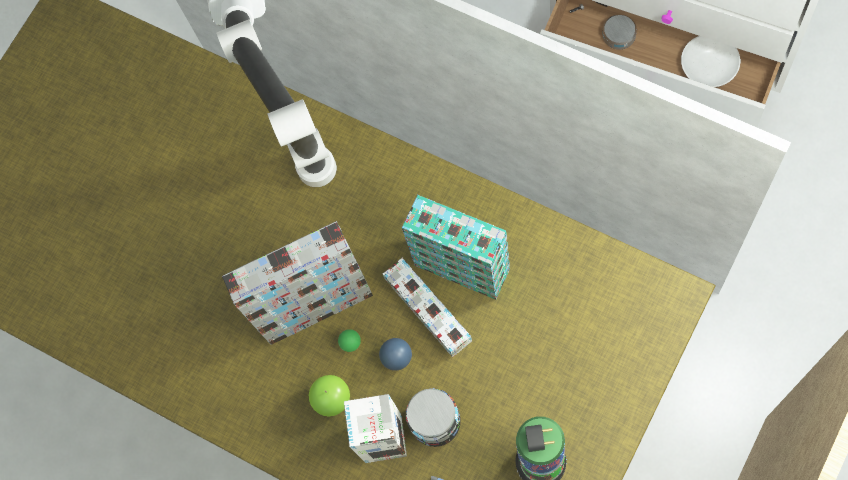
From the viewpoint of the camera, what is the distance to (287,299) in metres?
2.139

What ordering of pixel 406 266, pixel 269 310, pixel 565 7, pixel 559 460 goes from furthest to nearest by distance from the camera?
pixel 565 7 > pixel 406 266 > pixel 269 310 > pixel 559 460

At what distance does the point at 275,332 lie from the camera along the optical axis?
7.432 ft

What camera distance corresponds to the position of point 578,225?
233.2 centimetres

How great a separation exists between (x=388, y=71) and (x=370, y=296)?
68.9 cm

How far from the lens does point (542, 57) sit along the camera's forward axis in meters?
2.360

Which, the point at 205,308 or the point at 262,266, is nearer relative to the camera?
the point at 262,266

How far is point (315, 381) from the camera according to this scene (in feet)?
7.349

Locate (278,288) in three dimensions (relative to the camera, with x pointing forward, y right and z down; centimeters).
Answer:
(207.2, -23.2, 7.7)

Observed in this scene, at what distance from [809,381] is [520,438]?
71.1cm

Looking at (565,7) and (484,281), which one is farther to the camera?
(565,7)

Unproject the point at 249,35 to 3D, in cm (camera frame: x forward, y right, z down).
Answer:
(215.7, -28.9, -33.9)

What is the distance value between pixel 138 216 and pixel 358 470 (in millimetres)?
632

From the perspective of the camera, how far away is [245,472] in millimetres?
3079

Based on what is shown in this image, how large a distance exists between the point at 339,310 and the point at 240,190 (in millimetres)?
304

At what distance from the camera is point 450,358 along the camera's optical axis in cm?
228.1

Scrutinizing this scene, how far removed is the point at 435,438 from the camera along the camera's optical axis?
2.163m
